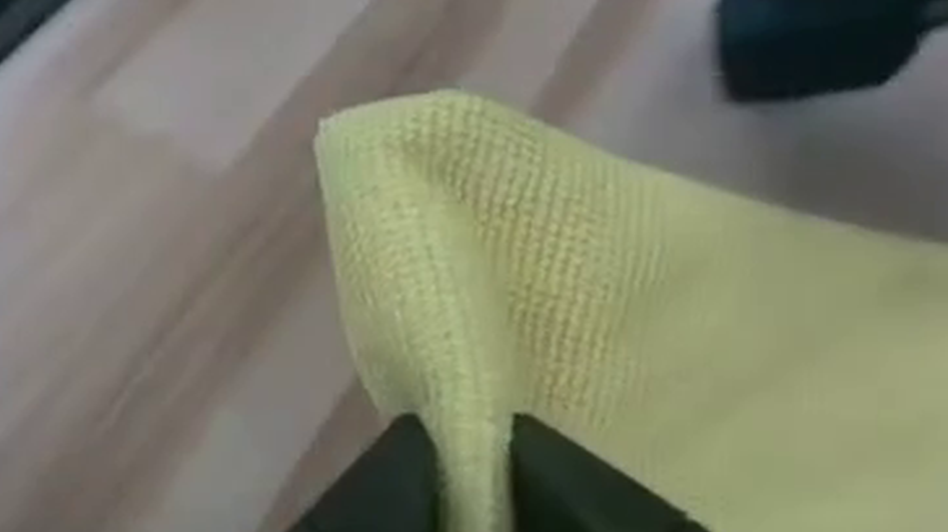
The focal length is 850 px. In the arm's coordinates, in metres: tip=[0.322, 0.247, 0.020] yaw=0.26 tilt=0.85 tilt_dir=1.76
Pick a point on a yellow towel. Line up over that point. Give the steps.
Yellow towel: at (865, 389)
Spot straight below the gripper: (460, 443)
Gap right in the picture ≈ 0.074 m
Gap up in the picture ≈ 0.019 m
Picture right, in the arm's axes = (cos(yaw), sin(yaw)) = (cos(0.26), sin(0.26)) = (0.966, 0.257)
Picture up, in the arm's axes = (-sin(yaw), cos(yaw)) = (-0.257, 0.966)
Move = gap right * picture right + gap up * picture up = 0.074 * (0.966, 0.257) + 0.019 * (-0.257, 0.966) = (0.067, 0.037) m
New position = tip + move = (0.322, 0.247) + (0.067, 0.037) = (0.389, 0.284) m
Distance to move = sqrt(0.067^2 + 0.037^2) = 0.077 m
Lined up already (within 0.02 m)? 0.077 >= 0.02, so no
